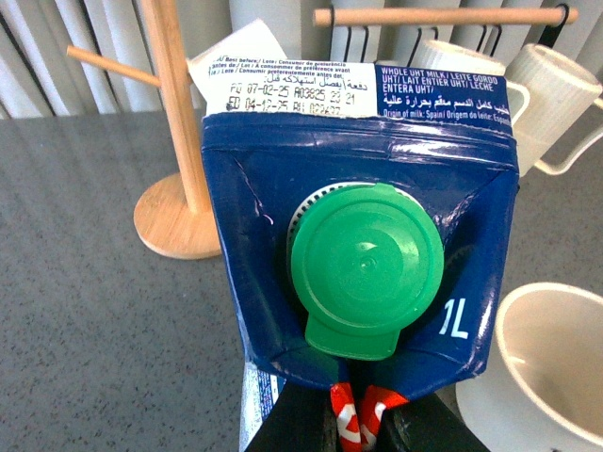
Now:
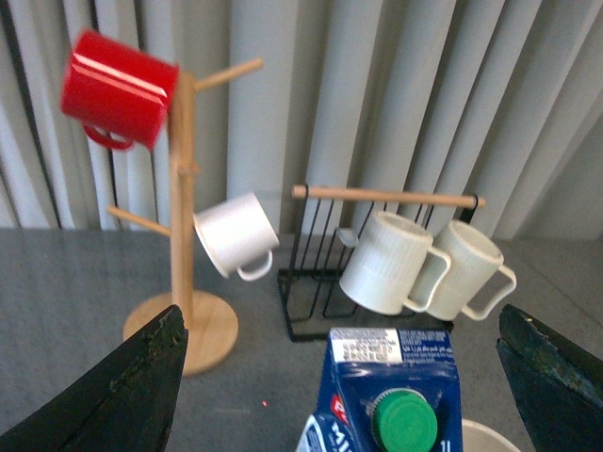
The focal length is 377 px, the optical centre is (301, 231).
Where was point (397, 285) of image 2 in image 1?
hidden
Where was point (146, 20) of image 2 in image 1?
out of view
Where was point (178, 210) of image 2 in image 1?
[162, 45]
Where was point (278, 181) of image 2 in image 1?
[295, 29]
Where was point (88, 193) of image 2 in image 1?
[73, 68]
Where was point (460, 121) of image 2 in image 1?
out of view
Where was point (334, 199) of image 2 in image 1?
[368, 27]
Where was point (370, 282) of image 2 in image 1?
hidden
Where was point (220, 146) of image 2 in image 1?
out of view
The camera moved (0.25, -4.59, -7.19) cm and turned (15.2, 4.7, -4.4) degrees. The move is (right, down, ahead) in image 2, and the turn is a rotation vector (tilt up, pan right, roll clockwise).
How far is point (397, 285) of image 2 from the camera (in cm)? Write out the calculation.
In image 1: hidden, so can't triangulate
Depth by eye ≈ 41.8 cm
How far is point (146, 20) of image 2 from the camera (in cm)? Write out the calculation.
In image 1: out of view, so can't triangulate
Depth by eye ≈ 44.9 cm
